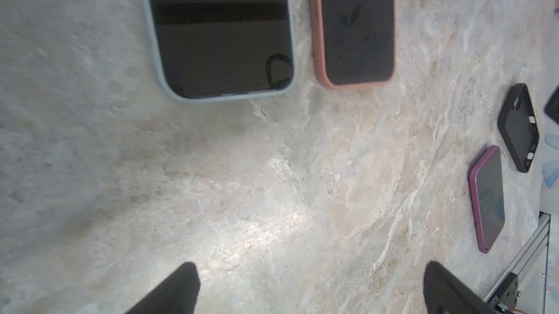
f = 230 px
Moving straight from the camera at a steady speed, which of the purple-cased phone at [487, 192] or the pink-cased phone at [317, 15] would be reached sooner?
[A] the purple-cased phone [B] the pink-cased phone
[B] the pink-cased phone
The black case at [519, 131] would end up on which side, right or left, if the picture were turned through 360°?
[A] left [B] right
[B] right
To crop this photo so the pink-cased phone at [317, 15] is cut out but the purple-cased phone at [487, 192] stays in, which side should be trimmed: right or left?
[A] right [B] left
[B] left
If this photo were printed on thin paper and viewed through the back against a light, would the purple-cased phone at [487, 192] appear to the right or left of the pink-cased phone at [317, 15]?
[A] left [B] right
[A] left
